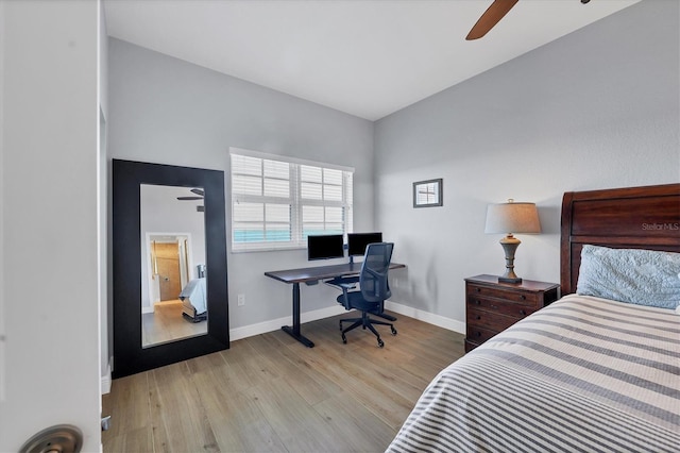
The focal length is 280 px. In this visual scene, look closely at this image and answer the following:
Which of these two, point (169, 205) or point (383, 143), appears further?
point (383, 143)

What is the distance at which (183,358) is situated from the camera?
2691mm

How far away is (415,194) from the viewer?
151 inches

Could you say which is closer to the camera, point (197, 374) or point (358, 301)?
point (197, 374)

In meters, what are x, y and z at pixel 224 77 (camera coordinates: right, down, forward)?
(-1.25, -1.61, 3.08)

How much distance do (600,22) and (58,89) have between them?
3517 millimetres

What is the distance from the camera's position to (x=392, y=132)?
164 inches

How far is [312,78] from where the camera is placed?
10.4 feet

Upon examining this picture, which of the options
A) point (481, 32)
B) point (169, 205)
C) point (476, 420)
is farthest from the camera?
point (169, 205)

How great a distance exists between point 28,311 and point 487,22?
2244 mm

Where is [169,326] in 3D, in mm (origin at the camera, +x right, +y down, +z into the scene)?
(-1597, 940, 2666)

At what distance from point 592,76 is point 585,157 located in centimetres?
68

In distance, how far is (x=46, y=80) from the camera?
1.20 ft

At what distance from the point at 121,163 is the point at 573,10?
12.7 feet

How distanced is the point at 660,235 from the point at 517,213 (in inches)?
34.5

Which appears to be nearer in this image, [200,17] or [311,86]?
[200,17]

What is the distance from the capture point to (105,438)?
1714 millimetres

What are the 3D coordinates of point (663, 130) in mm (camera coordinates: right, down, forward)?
(2357, -701, 2074)

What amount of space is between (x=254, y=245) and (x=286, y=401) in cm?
173

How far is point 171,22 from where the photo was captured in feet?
7.61

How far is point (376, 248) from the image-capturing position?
3.06 metres

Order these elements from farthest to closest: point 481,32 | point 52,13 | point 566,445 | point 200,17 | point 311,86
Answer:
point 311,86 → point 200,17 → point 481,32 → point 566,445 → point 52,13

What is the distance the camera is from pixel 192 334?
277cm
